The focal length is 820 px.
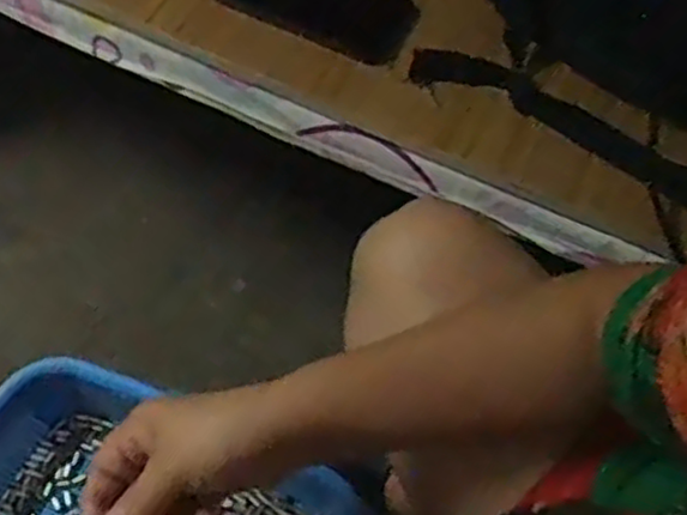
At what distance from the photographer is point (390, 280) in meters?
0.524

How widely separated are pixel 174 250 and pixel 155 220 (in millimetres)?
45

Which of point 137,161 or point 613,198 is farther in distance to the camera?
point 137,161

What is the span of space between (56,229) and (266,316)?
30.3cm

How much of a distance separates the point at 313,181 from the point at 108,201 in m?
0.292

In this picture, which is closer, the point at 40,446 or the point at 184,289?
the point at 40,446

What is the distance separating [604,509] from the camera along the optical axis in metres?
0.492

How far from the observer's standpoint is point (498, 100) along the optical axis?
0.645 metres

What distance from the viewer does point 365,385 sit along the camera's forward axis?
18.05 inches

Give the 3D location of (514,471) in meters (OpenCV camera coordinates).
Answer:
(0.109, 0.136, 0.516)

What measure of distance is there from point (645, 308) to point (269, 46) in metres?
0.415

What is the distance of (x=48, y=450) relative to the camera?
2.091 ft

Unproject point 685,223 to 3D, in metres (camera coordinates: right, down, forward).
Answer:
(0.252, -0.025, 0.597)

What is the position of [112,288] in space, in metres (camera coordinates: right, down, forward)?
(-0.301, 0.040, 1.071)

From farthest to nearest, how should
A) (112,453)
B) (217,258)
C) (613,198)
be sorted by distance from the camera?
(217,258) > (613,198) > (112,453)

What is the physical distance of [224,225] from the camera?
103.3cm

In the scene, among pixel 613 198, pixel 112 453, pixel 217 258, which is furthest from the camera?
pixel 217 258

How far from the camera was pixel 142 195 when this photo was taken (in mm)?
1058

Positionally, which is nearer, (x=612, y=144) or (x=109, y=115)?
(x=612, y=144)

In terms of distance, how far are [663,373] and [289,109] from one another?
38.7 cm

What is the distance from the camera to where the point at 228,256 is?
1042 mm

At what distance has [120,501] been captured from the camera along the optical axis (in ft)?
1.513

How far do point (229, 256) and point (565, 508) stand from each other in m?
0.628
